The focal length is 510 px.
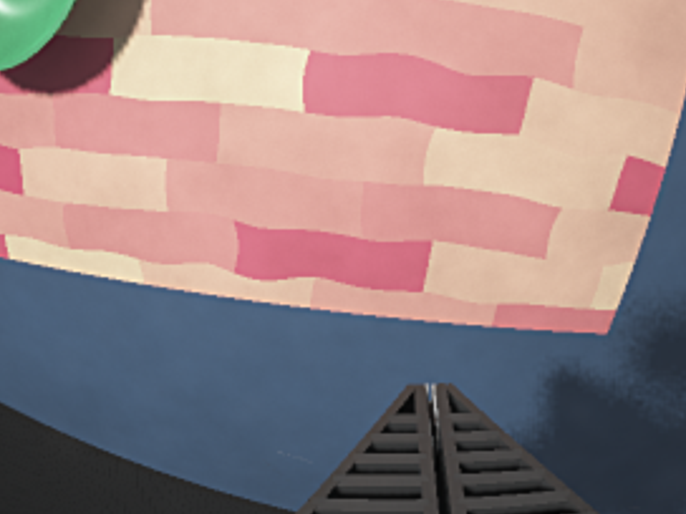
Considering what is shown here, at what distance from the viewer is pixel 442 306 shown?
0.28m

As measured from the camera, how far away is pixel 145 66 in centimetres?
23.0

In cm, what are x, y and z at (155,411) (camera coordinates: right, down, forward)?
(-13.9, 11.4, 34.4)

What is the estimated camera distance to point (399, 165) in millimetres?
246

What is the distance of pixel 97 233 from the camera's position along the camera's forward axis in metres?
0.28

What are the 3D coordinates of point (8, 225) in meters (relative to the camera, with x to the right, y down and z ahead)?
(-0.218, -0.016, 0.280)

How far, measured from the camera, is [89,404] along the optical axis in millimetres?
349

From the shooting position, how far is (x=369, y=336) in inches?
11.70

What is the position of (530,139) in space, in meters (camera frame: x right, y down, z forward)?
(0.093, -0.058, 0.235)

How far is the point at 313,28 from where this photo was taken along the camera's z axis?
0.715 ft

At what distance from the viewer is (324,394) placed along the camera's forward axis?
0.32 m

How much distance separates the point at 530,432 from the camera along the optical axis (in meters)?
0.33

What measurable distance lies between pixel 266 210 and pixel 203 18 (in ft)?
0.34
